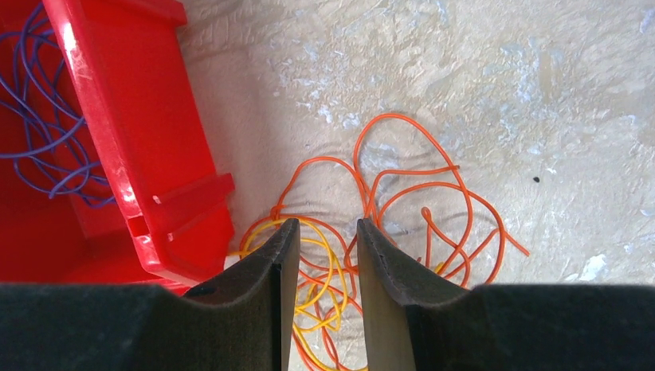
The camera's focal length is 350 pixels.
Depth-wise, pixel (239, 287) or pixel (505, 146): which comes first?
pixel (239, 287)
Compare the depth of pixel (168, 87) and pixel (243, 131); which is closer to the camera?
pixel (168, 87)
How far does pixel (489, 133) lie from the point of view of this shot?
7 inches
